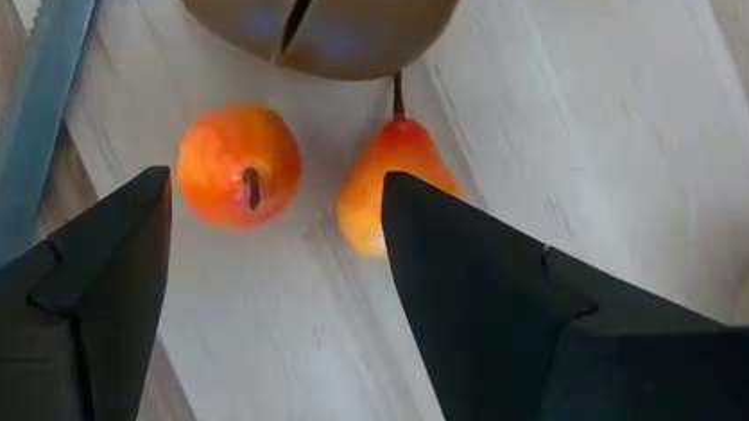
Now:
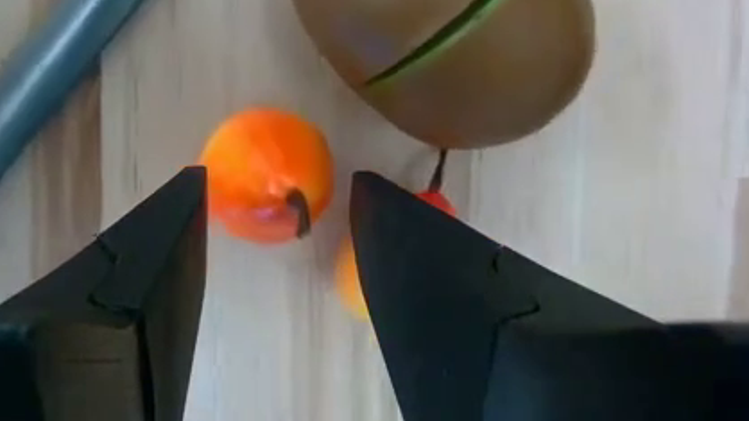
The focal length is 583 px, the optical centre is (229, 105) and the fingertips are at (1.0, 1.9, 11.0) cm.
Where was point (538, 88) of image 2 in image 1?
out of view
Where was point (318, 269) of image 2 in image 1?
[331, 228]
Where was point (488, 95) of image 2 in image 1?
[378, 20]
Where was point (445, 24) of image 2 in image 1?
out of view
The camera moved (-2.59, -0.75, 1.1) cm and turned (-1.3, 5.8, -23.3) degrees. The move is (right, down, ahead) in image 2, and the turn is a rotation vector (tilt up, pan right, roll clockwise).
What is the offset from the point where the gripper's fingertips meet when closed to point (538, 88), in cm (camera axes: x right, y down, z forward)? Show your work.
Match in image 1: out of view, so can't triangulate
Depth ≈ 11.1 cm
Right of the camera = (x − centre x) × depth ÷ focal length = (538 − 229) × 11.1 ÷ 583 = 5.9 cm
Down from the camera = (y − centre y) × depth ÷ focal length = (88 − 105) × 11.1 ÷ 583 = -0.3 cm
From the fingertips = (right, down, depth) − fingertips = (5.9, -0.3, 11.1) − (1.0, 1.9, 11.0) = (4.9, -2.2, 0.1) cm
Is that point where the fingertips would close? no
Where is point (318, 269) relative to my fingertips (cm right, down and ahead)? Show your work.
Match in image 1: (331, 228)
Lens distortion: small
Without the rotation = (331, 228) rotated by (1.3, -5.8, 23.3) degrees = (219, 232)
Shift in x = 219 − 318 = -99 px
Pixels from centre = 219 − 229 = -10 px
Depth = (focal length × move right − pixels from centre × move ahead) ÷ shift = (583 × (-2.59) − (-10) × 1.1) ÷ (-99) = (-1509.97 − (-11)) ÷ (-99) = -1498.97 ÷ (-99) = 15.1 cm
Right of the camera = (x − centre x) × depth ÷ focal length = (318 − 229) × 15.1 ÷ 583 = 2.3 cm
Down from the camera = (y − centre y) × depth ÷ focal length = (269 − 105) × 15.1 ÷ 583 = 4.2 cm
From the fingertips = (right, down, depth) − fingertips = (2.3, 4.2, 15.1) − (1.0, 1.9, 11.0) = (1.3, 2.3, 4.1) cm
Is that point where the fingertips would close? no
